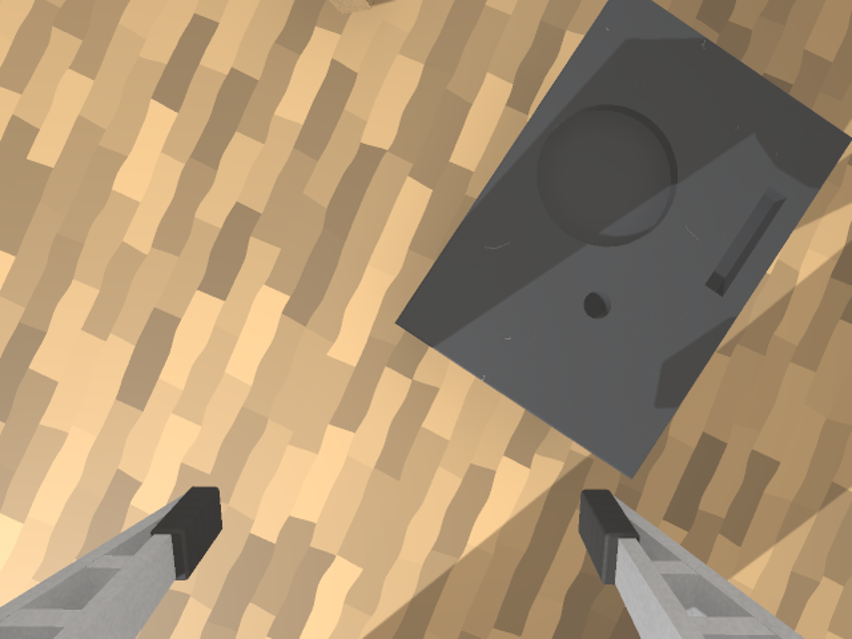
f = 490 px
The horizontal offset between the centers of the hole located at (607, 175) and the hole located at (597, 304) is 4 cm.
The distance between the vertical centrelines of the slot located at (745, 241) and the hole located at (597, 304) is 5 cm.
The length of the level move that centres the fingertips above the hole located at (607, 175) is 10 cm.
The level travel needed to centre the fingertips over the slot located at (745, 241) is 12 cm.
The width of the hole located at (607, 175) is 4 cm.
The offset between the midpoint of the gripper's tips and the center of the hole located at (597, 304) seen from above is 7 cm.
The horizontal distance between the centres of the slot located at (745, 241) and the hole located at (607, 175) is 4 cm.
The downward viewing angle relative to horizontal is 88°.
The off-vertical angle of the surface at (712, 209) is 90°.
